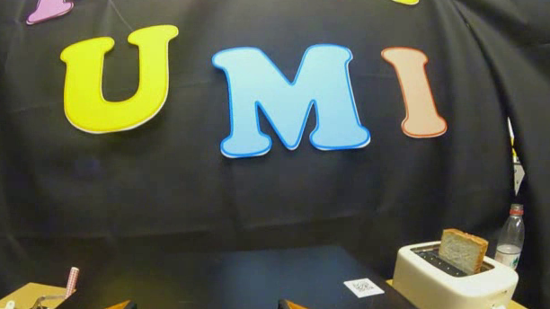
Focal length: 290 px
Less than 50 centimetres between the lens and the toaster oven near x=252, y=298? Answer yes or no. Yes.
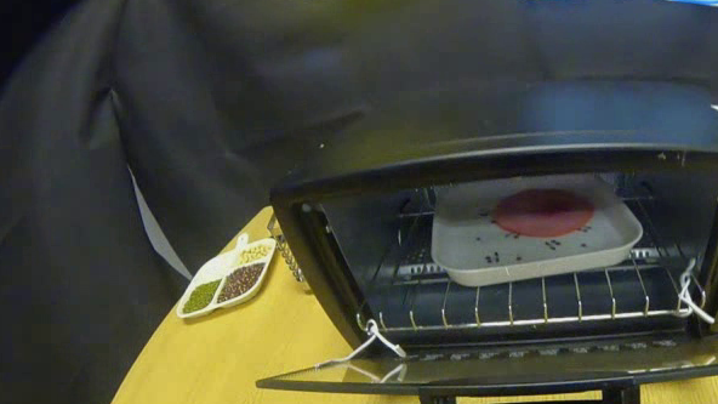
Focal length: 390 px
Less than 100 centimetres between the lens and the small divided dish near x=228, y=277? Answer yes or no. Yes.
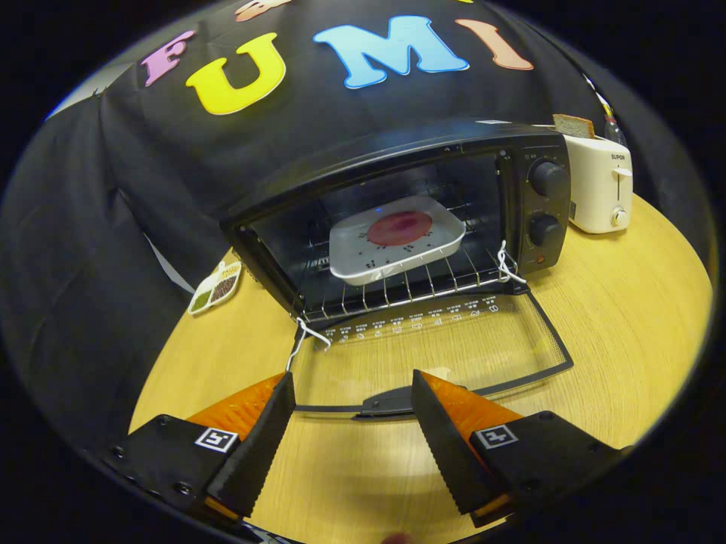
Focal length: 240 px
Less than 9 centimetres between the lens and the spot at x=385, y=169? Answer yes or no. No.
